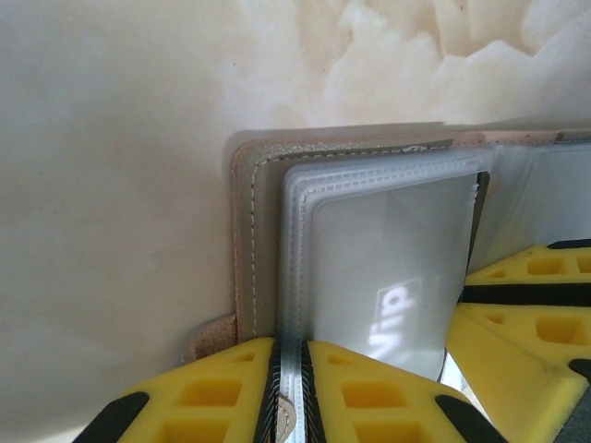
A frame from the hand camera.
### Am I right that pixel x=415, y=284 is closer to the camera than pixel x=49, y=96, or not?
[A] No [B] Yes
[A]

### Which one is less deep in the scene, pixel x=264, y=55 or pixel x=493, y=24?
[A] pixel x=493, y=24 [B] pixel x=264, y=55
[B]

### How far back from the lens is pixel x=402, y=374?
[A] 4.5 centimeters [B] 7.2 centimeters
[B]

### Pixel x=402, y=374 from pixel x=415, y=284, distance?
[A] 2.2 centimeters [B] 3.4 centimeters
[B]

